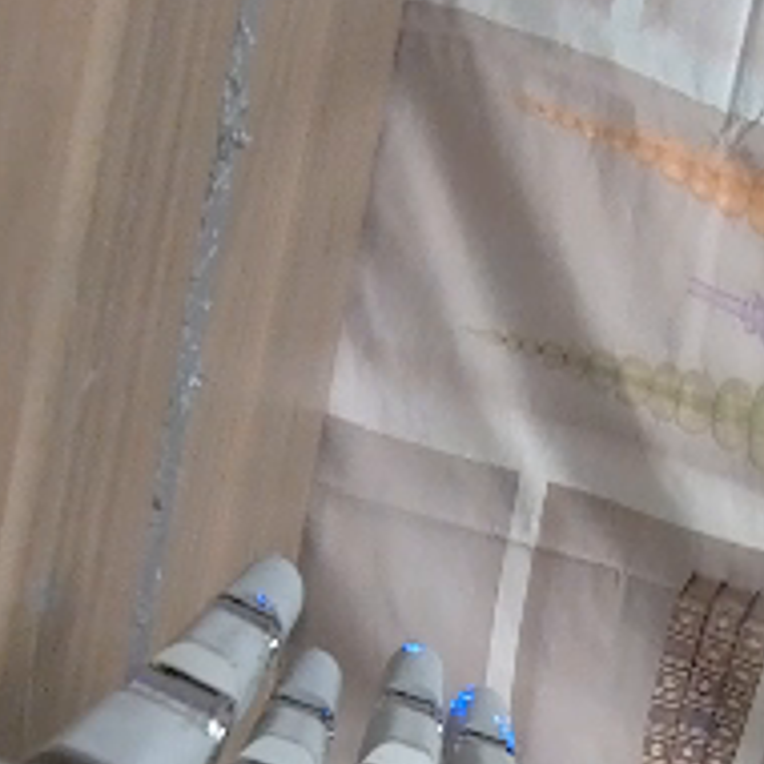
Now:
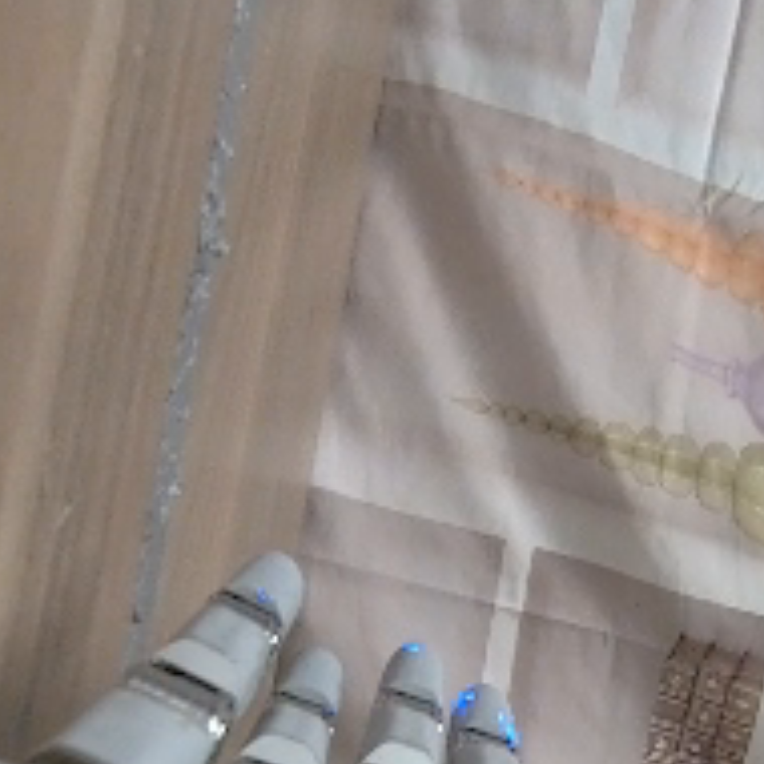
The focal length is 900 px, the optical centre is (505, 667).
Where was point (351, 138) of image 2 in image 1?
[370, 67]
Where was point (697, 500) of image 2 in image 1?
[713, 438]
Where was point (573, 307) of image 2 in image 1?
[591, 238]
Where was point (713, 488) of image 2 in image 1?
[729, 425]
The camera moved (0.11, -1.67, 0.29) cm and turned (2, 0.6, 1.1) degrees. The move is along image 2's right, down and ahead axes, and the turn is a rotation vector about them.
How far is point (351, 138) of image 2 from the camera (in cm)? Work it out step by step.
In image 1: (370, 67)
Lens distortion: small, but non-square pixels can throw off triangulation
Depth by eye ≈ 41.2 cm
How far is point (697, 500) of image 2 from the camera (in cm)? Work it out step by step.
In image 1: (713, 438)
Lens distortion: small, but non-square pixels can throw off triangulation
Depth by eye ≈ 49.8 cm
